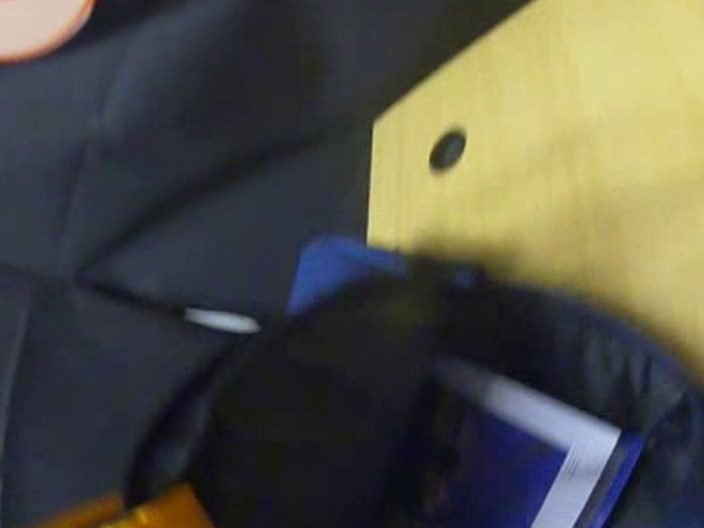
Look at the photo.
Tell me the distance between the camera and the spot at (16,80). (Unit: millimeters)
478 millimeters
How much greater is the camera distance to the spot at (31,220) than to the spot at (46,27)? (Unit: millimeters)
220 millimeters
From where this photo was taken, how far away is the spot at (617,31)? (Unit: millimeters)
400 millimeters
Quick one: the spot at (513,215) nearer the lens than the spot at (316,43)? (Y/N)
Y
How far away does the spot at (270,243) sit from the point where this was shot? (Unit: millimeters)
779 millimeters
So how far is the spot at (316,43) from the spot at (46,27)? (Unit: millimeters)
259 millimeters
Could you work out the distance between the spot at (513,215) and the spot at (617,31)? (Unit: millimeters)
203 millimeters
